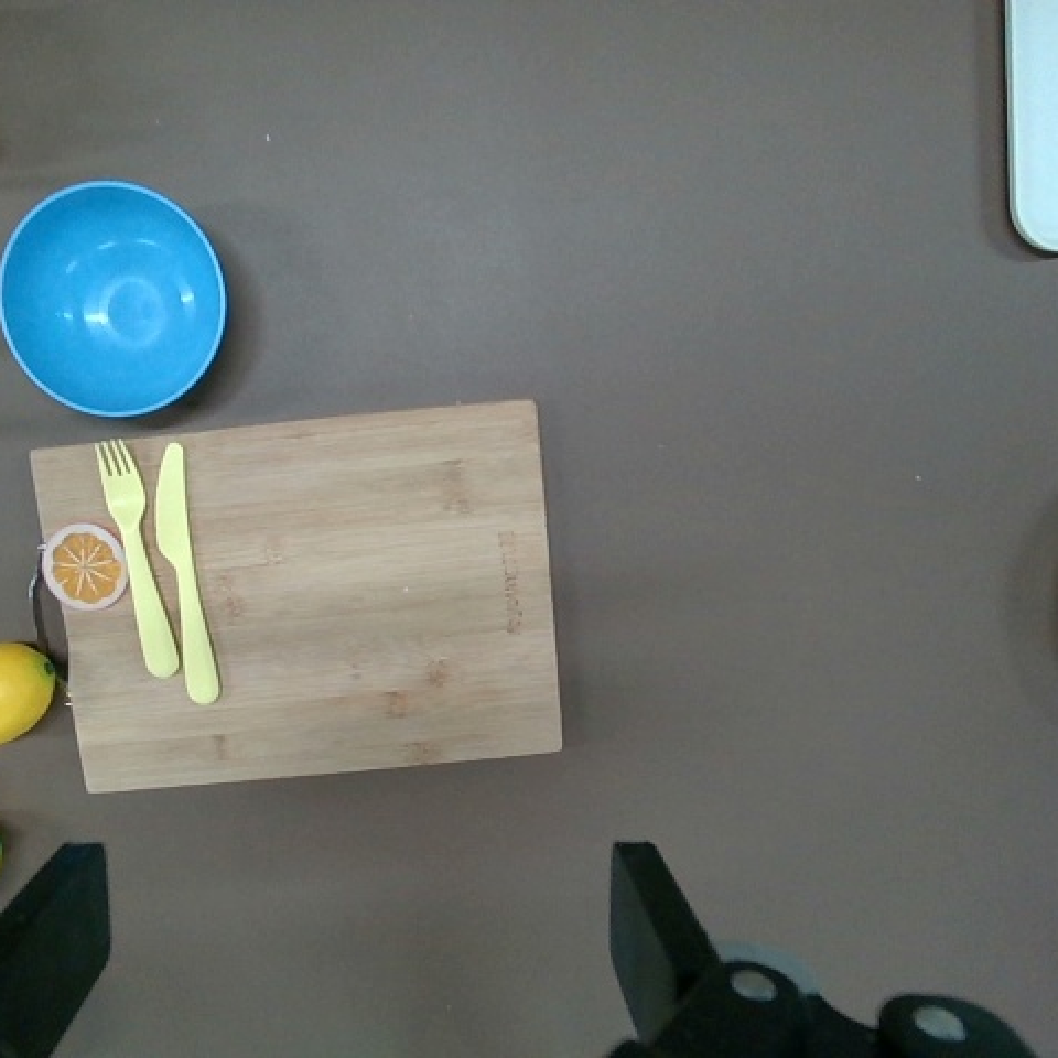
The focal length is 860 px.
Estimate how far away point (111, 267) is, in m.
0.54
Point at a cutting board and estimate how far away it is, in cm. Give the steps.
Pixel: (296, 591)
Endpoints: (65, 620), (550, 575)
Span in the image = √((550 - 65)² + (620 - 575)²) = 487 px
Physical span ≈ 32.5 cm
Distance = focal length × physical span / span in the image = 860 × 32.5 / 487 = 57.4 cm
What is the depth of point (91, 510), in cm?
55.8
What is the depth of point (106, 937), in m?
0.15
